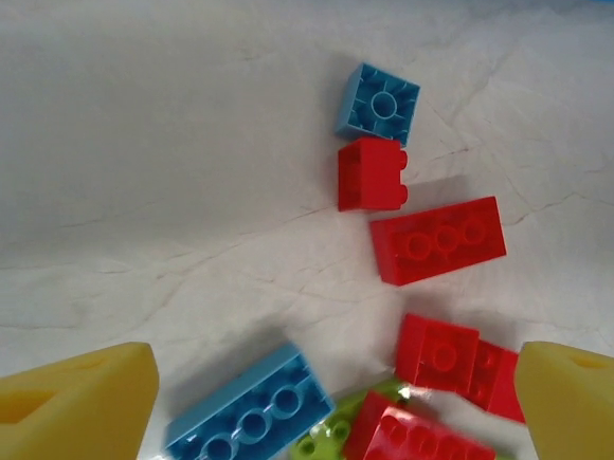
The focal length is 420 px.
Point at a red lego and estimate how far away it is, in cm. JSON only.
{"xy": [434, 242], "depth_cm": 20.1}
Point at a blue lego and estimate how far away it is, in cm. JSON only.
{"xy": [379, 100], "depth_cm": 20.0}
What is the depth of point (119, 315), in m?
0.176
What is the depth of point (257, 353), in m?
0.193
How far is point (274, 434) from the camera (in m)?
0.173
